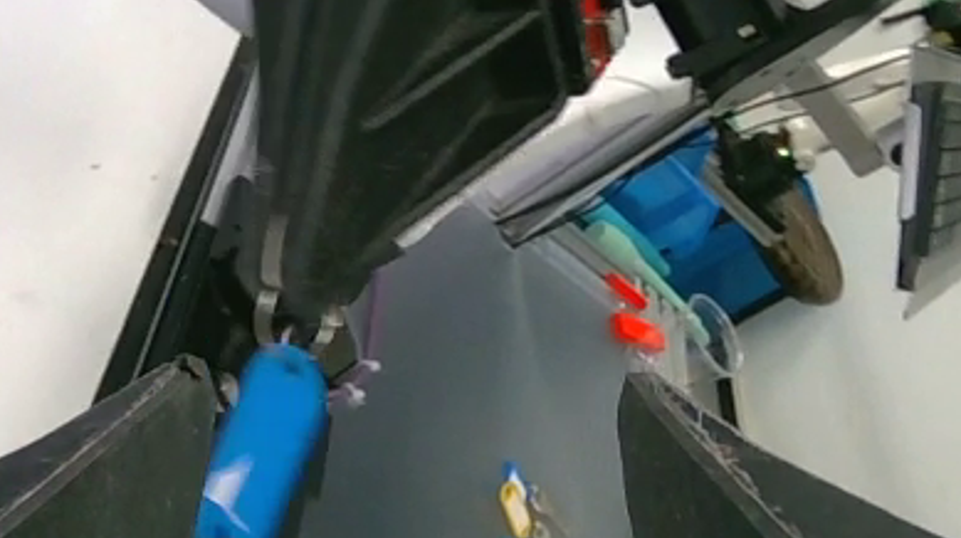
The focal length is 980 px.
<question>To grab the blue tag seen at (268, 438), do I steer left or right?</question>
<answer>left</answer>
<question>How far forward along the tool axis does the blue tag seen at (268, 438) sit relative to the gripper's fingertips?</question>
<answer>approximately 0.3 in</answer>
